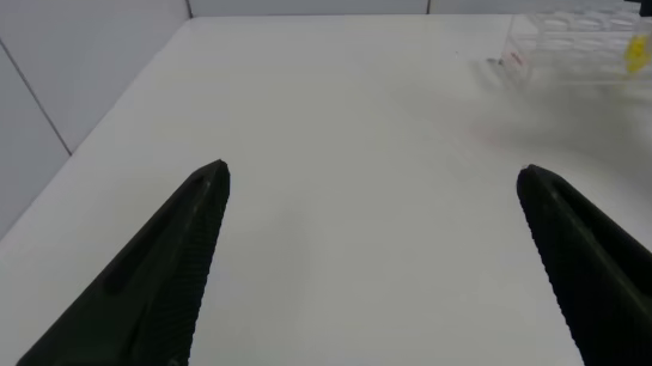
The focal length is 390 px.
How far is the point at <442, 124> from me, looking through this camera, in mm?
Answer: 397 millimetres.
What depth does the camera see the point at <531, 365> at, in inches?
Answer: 8.5 inches.
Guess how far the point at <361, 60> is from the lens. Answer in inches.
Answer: 20.1 inches.
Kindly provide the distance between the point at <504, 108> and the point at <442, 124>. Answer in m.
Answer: 0.081 metres.
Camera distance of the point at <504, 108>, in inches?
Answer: 16.4 inches.
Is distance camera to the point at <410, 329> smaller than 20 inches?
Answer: Yes.
